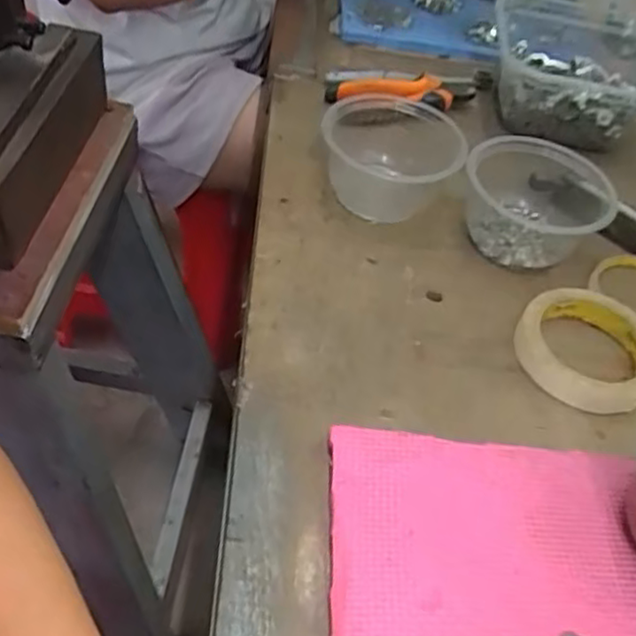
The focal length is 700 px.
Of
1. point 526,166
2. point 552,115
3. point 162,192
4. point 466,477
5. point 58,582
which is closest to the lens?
point 58,582

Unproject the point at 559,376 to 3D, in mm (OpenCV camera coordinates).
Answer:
(166, 40, 489)

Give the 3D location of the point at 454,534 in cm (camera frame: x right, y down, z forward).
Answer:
(7.6, 12.1, 39.5)

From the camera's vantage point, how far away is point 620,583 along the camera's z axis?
15.58 inches

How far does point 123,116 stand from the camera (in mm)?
692

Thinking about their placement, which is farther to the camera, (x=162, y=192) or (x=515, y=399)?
(x=162, y=192)

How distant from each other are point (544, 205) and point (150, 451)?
2.822 feet

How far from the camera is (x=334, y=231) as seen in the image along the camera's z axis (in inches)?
22.31

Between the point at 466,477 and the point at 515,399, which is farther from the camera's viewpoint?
the point at 515,399

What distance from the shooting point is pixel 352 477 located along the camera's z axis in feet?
1.326

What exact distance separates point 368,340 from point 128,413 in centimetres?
81.6

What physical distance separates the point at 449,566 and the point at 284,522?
0.093 metres

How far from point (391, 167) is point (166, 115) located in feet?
1.323

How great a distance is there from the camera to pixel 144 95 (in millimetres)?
901

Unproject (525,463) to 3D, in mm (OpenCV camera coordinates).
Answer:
(128, 90, 437)

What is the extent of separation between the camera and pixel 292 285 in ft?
1.705

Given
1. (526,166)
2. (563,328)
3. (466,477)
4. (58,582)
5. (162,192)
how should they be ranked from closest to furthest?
(58,582), (466,477), (563,328), (526,166), (162,192)

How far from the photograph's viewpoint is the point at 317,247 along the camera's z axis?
0.550 meters

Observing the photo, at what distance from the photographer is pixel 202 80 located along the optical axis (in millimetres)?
899

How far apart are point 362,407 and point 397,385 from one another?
3.2 cm

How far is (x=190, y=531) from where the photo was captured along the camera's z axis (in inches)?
39.72

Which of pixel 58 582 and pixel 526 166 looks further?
pixel 526 166

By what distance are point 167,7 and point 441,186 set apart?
0.450 metres
